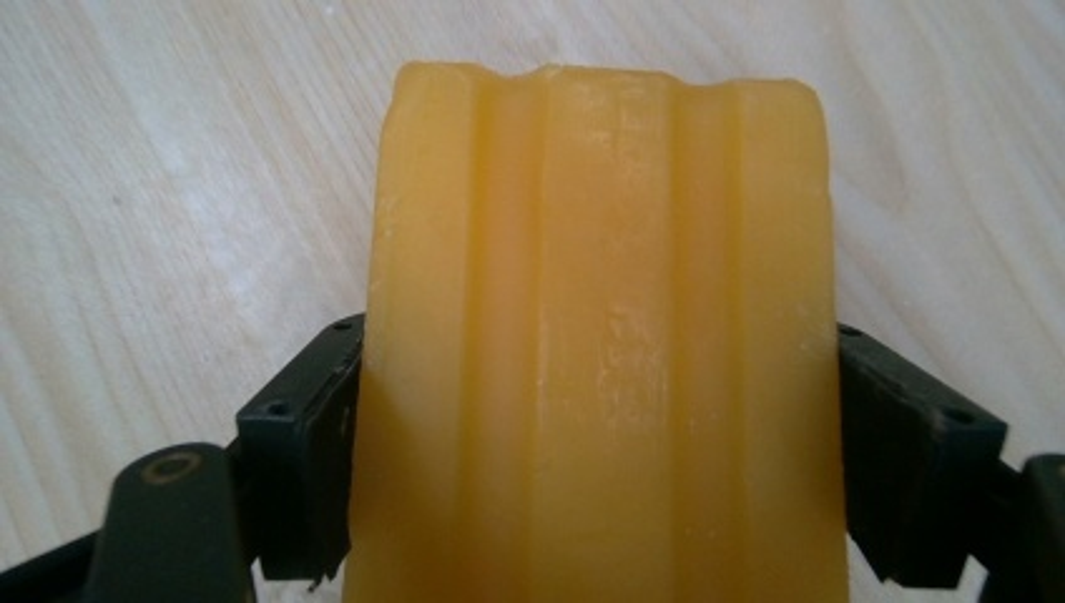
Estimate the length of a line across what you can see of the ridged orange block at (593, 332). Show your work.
Real span ≈ 6.9 cm
Endpoints: (365, 332), (837, 332)
Span in the image = 837 − 365 = 472 px
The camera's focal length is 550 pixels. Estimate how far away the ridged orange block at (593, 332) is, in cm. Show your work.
Distance from the camera = focal length × real span / span in the image = 550 × 6.9 / 472 = 8.0 cm
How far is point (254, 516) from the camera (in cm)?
6.7
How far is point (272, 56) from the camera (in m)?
0.119
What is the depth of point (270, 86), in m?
0.118
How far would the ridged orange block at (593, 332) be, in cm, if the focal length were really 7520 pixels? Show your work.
Distance from the camera = focal length × real span / span in the image = 7520 × 6.9 / 472 = 109.9 cm
